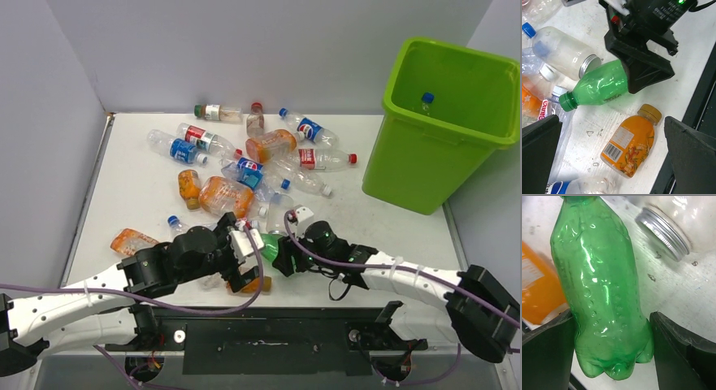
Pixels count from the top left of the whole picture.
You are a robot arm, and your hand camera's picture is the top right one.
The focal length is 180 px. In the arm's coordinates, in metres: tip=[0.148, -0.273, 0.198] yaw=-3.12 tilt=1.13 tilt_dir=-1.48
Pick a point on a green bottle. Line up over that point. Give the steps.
Green bottle: pixel (602, 85)
Where the gripper would land: (627, 129)
Offset right in the image: about -0.036 m
Offset up in the image: about 0.066 m
Image right, in the arm's axes = (cos(yaw), sin(yaw)) = (cos(-3.12), sin(-3.12)) = (-1.000, -0.022)
Image up, in the arm's axes = (-sin(yaw), cos(yaw)) = (0.022, -1.000)
Move = offset right * image right + offset up * image up = -0.036 * (-1.000, -0.022) + 0.066 * (0.022, -1.000) = (0.037, -0.065) m
Goal = tip + move = (0.148, -0.273) + (0.037, -0.065) = (0.185, -0.338) m
Distance to move = sqrt(0.037^2 + (-0.065)^2) = 0.075 m
Lined up before moving (within 0.02 m)? 0.075 >= 0.02, so no
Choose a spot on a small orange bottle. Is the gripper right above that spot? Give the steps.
Small orange bottle: pixel (628, 147)
Where the gripper would land: (627, 129)
Offset right in the image: about 0.001 m
Offset up in the image: about -0.027 m
Image right, in the arm's axes = (cos(yaw), sin(yaw)) = (cos(-3.12), sin(-3.12)) = (-1.000, -0.022)
Image up, in the arm's axes = (-sin(yaw), cos(yaw)) = (0.022, -1.000)
Move = offset right * image right + offset up * image up = 0.001 * (-1.000, -0.022) + (-0.027) * (0.022, -1.000) = (-0.002, 0.027) m
Goal = tip + move = (0.148, -0.273) + (-0.002, 0.027) = (0.146, -0.246) m
Distance to move = sqrt((-0.002)^2 + 0.027^2) = 0.027 m
Lined up (within 0.02 m)? 0.027 >= 0.02, so no
